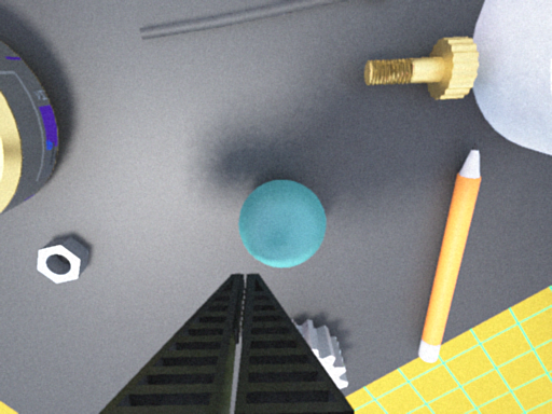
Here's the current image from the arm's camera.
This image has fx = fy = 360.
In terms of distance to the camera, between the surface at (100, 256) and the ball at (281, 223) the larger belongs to the surface at (100, 256).
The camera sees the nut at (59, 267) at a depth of 18.5 cm.
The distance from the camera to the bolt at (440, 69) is 14.4 cm.
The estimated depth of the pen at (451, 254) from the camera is 18.4 cm.
